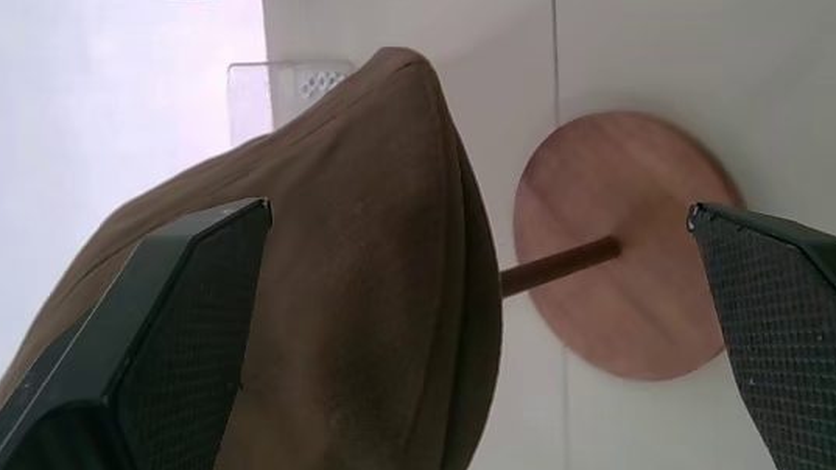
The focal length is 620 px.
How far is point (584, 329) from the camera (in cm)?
33.4
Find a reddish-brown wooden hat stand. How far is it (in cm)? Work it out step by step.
Position in the image: (607, 187)
Opposite edges: (604, 369), (638, 113)
Span in the image = √((638 − 604)² + (369 − 113)²) = 258 px
True span ≈ 13.8 cm
Distance from the camera = focal length × true span / span in the image = 620 × 13.8 / 258 = 33.2 cm
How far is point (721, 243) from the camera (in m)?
0.096
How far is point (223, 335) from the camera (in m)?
0.082
